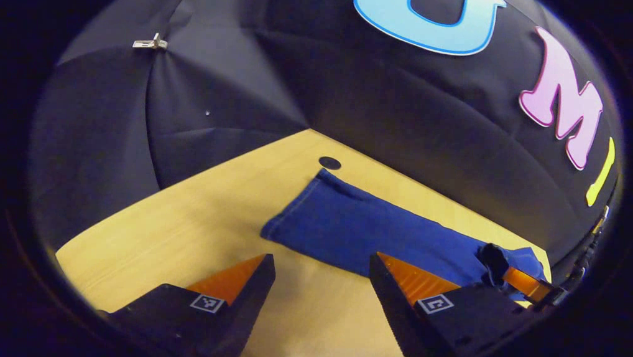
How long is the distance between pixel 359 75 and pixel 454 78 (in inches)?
8.46

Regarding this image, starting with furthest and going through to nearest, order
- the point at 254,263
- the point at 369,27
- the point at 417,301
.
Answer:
1. the point at 369,27
2. the point at 254,263
3. the point at 417,301

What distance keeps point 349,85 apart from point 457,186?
405 mm

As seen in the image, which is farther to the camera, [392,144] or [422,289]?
[392,144]

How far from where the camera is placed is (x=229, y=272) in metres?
0.111

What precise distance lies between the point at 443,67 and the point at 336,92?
0.269 metres

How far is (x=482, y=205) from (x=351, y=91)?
505mm

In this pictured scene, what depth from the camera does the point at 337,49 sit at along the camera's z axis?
1.201ft

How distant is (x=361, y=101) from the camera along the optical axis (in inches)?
17.10

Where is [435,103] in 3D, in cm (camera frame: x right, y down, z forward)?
(25.2, -17.7, 33.8)

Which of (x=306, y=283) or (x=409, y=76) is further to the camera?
(x=409, y=76)

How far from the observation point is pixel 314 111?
1.708 feet

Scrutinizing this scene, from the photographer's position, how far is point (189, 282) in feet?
0.518

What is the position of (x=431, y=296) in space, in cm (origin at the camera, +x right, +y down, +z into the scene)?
(5.8, 7.2, 7.4)

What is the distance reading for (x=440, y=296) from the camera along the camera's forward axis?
0.068 meters

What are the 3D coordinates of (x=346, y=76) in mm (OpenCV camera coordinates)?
(69, -270, 405)

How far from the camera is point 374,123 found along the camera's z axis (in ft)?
1.499

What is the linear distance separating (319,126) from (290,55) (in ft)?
0.808

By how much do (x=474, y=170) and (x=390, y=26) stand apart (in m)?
0.419

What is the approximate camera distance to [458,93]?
29.5cm

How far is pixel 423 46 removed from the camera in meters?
0.266

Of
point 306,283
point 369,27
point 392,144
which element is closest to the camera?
point 306,283
